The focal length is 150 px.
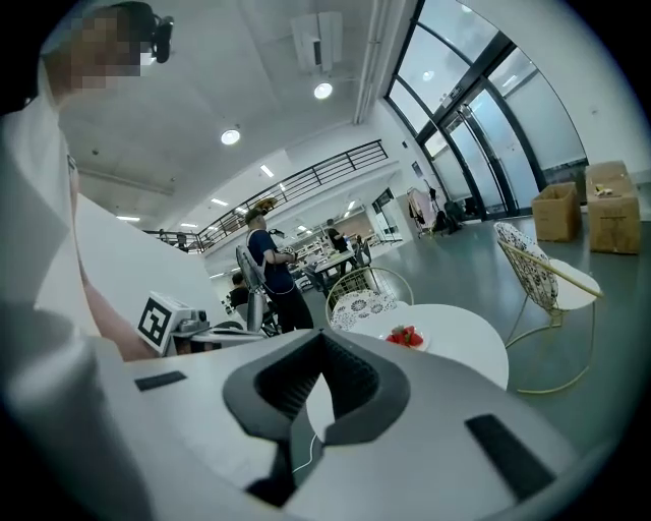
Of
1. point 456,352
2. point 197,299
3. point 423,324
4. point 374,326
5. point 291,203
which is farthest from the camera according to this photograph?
point 291,203

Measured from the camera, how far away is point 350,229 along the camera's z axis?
5083 mm

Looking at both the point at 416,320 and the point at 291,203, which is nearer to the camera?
the point at 416,320

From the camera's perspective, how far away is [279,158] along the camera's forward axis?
14.657 ft

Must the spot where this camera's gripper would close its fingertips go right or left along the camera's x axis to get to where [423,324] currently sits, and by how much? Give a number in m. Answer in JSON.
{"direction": "right", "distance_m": 0.225}

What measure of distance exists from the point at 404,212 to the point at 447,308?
4113mm

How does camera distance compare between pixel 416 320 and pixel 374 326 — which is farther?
pixel 374 326

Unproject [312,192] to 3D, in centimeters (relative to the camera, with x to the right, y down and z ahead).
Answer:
(-36.8, -195.6, 446.1)

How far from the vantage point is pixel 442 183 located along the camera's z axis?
2980 millimetres

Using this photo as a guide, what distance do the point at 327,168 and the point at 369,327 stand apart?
195.76 inches

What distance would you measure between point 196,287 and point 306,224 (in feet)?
11.74

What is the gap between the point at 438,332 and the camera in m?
0.24

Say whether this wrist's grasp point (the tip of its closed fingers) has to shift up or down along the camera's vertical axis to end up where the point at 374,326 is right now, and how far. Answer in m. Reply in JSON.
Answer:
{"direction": "down", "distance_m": 0.131}

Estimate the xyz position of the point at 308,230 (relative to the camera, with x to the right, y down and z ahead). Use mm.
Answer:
(-530, -874, 4964)

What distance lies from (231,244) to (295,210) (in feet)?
8.36

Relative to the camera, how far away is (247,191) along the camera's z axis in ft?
16.23

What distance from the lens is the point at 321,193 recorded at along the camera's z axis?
4.50m

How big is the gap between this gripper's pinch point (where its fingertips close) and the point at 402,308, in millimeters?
365

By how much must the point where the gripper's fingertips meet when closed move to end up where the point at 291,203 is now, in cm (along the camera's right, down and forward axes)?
(-102.3, -172.1, 442.5)

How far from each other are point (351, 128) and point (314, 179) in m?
2.09

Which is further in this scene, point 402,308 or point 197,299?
point 197,299

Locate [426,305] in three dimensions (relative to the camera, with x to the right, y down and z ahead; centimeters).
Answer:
(25.6, 12.2, 33.7)

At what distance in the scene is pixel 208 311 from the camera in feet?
8.82

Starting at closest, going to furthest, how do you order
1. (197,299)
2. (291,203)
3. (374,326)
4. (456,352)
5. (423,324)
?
1. (456,352)
2. (423,324)
3. (374,326)
4. (197,299)
5. (291,203)

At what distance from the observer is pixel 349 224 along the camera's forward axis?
5129mm

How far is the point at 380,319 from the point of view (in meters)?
0.40

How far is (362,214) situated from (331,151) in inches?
92.35
